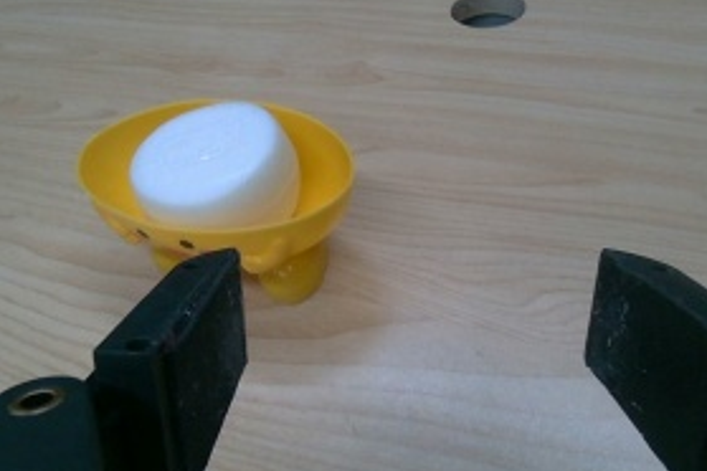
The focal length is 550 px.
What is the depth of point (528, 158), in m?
0.28
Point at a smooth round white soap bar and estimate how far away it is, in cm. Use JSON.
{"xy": [214, 170], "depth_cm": 20.8}
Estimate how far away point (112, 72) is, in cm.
39.2
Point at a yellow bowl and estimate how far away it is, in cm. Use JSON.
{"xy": [280, 246], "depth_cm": 20.5}
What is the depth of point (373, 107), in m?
0.32
